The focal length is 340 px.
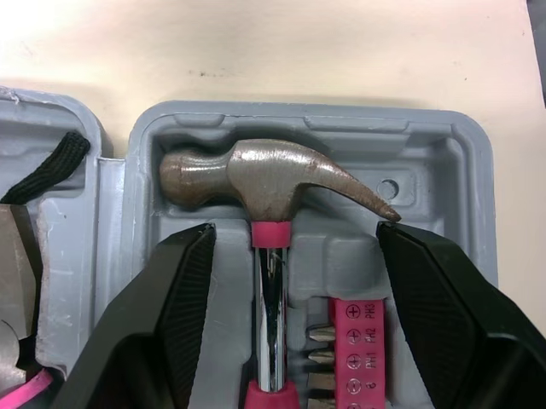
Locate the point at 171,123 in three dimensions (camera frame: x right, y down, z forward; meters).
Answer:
(-0.033, -0.026, 0.109)

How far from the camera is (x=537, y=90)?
128mm

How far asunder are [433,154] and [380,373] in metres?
0.076

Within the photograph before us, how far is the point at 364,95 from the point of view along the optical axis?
0.127 meters

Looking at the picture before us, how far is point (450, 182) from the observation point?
113mm

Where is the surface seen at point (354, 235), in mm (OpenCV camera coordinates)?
(26, 10, 109)

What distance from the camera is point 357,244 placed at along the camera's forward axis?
0.107 meters

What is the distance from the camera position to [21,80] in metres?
0.130

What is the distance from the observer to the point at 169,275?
69 millimetres

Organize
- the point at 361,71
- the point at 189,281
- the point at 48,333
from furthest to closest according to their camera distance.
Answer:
1. the point at 361,71
2. the point at 48,333
3. the point at 189,281

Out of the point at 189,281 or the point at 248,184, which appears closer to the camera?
the point at 189,281

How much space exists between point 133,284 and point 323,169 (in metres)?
0.065

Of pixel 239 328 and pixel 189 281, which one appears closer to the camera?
pixel 189 281

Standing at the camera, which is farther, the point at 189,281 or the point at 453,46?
the point at 453,46

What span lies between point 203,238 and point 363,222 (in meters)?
0.055

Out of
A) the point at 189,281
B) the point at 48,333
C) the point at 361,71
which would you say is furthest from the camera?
the point at 361,71

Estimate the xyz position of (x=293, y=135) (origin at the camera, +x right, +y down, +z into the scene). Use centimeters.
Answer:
(0.7, -2.3, 11.1)

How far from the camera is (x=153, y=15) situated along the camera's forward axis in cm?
13.1

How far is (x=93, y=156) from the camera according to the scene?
112 mm

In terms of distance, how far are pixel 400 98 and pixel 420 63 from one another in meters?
0.016

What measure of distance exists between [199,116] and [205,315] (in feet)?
0.204

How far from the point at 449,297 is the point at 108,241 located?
0.324ft

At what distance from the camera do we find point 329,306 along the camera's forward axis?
0.111 meters
